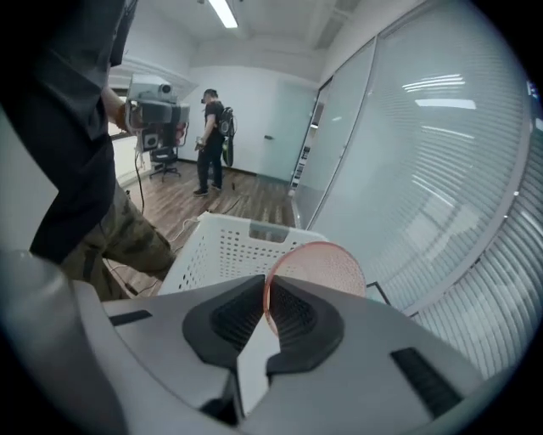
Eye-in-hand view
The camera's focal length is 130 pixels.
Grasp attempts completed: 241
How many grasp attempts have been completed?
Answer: A total of 241 grasp attempts have been completed.
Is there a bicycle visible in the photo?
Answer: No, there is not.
0.13 meters: is the basket seen at (217, 246) farther than that from the camera? (yes/no)
Answer: yes
Camera distance of the spot at pixel (272, 197) in meters? Leave out the unit.
Answer: 2.52
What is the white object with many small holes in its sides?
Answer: A plastic basket.
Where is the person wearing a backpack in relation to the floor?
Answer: The person wearing a backpack is standing on the wood-look floor.
what depth is the translucent pink cup seen at (327, 268) at
Measure in meters. Leave out the unit.
Answer: 0.13
